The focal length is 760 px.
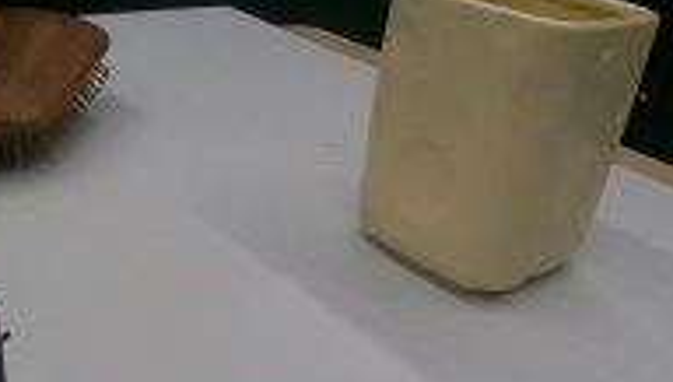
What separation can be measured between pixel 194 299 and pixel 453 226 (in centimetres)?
10.3

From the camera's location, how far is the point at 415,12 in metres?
0.29

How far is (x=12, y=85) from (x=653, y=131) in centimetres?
192.0

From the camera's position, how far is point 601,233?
386 millimetres

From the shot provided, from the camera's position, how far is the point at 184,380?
23.8cm

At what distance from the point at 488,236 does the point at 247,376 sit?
0.353ft

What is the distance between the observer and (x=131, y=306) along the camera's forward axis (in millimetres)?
270

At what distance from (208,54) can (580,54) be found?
36.0 cm

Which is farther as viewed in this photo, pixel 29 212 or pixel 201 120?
pixel 201 120

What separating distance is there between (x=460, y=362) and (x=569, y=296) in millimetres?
78

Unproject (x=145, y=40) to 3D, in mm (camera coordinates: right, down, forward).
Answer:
(-145, -112, 584)

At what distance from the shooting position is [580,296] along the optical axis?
0.32 m

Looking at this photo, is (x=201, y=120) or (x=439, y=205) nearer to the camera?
(x=439, y=205)

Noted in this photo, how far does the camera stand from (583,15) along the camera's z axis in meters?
0.33

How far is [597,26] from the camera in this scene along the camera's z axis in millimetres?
265

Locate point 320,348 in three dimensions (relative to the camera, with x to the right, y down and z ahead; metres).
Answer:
(-0.006, 0.056, 0.264)

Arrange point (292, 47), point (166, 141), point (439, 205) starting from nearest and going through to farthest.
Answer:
1. point (439, 205)
2. point (166, 141)
3. point (292, 47)

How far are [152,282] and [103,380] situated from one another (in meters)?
0.06

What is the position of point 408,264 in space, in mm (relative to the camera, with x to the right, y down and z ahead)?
(30, 32, 327)

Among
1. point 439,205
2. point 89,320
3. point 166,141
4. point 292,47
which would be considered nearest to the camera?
point 89,320

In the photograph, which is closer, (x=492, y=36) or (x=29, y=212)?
(x=492, y=36)

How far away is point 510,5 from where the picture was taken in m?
0.34

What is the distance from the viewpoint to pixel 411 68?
296mm
